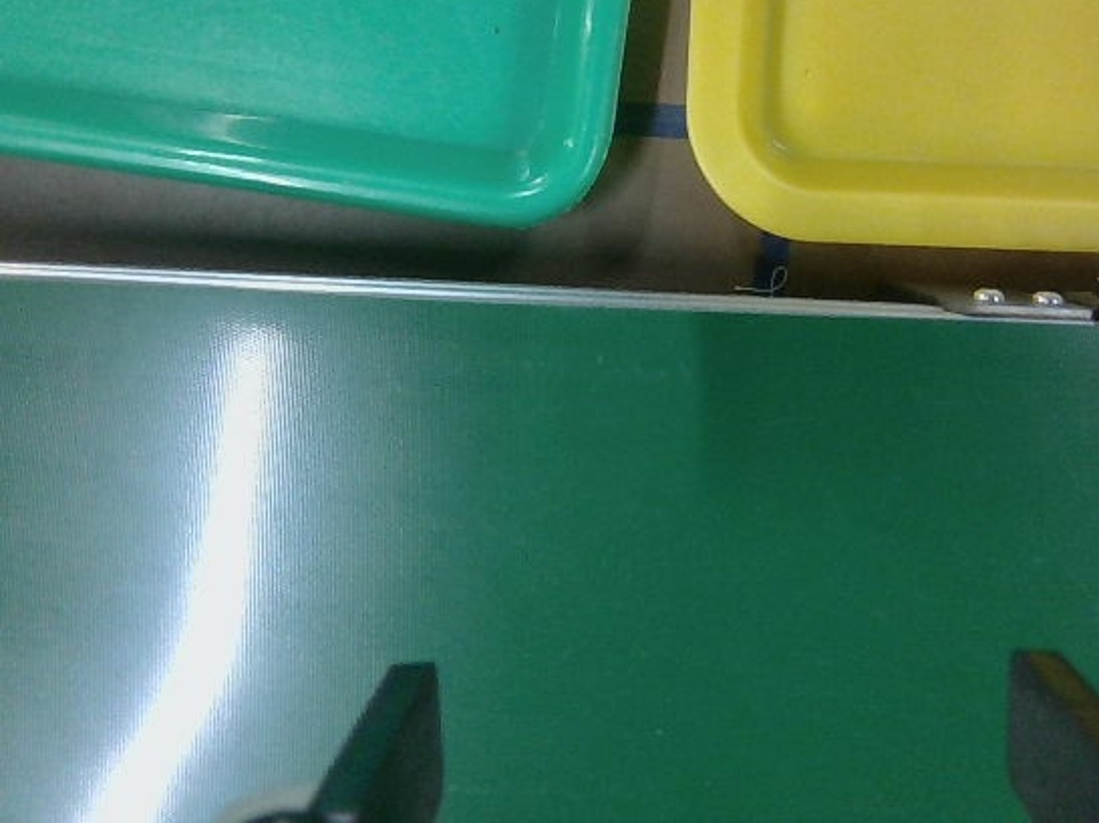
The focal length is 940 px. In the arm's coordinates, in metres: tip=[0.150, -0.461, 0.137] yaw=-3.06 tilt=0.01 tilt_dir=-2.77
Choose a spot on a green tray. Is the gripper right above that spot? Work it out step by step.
Green tray: at (387, 33)
Going straight down, the gripper lands at: (694, 541)
Gap right in the image ~ -0.084 m
Gap up in the image ~ 0.136 m
Image right, in the arm's axes = (cos(yaw), sin(yaw)) = (cos(-3.06), sin(-3.06)) = (-0.997, -0.082)
Image up, in the arm's axes = (-sin(yaw), cos(yaw)) = (0.082, -0.997)
Move = gap right * image right + gap up * image up = -0.084 * (-0.997, -0.082) + 0.136 * (0.082, -0.997) = (0.095, -0.129) m
Target = tip + move = (0.150, -0.461) + (0.095, -0.129) = (0.245, -0.590) m
Distance to move = sqrt(0.095**2 + (-0.129)**2) = 0.160 m
Lined up (within 0.02 m)? 0.160 >= 0.02, so no
